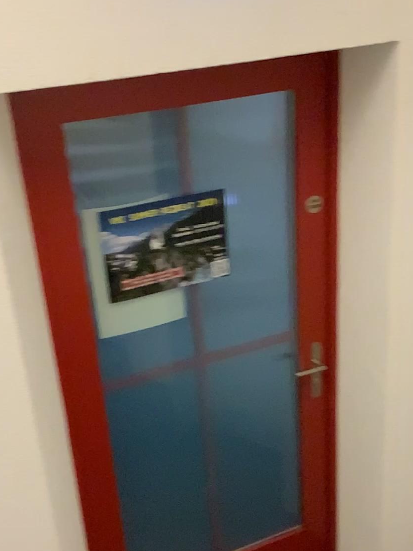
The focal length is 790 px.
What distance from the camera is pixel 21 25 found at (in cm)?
178

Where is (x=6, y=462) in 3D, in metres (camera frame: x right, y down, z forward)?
(-0.54, 0.50, 2.12)

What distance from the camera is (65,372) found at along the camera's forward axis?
2.46 metres

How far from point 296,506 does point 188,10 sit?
79.0 inches

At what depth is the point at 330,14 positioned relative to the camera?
211 cm

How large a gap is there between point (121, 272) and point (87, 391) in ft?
1.34

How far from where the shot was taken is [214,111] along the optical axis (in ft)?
7.98

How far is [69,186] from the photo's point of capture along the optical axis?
2.28 metres

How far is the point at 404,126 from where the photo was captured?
232 centimetres

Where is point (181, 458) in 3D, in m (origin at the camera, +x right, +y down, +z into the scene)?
(-0.12, 0.83, 3.54)

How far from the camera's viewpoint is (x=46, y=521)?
225 centimetres

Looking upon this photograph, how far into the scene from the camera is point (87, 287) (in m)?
2.43

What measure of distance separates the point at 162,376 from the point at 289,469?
764 mm

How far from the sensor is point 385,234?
244cm

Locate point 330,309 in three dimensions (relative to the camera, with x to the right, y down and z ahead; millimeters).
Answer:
(437, 120, 2784)
